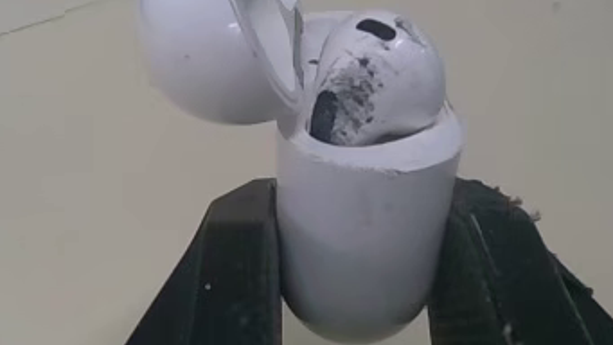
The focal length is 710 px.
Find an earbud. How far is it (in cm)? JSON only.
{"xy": [380, 79], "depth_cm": 7.1}
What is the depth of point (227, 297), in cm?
6.7
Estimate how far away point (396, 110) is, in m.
0.072
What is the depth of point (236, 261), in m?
0.071
